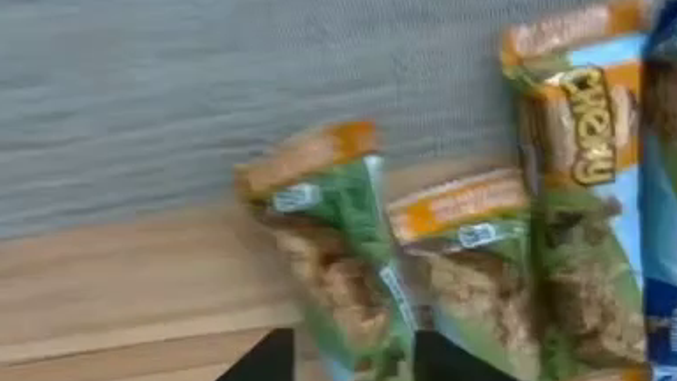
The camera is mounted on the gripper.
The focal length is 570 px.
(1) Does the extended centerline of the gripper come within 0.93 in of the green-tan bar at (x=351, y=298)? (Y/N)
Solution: Y
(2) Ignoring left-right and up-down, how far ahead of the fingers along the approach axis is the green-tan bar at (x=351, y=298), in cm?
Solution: around 5.7 cm
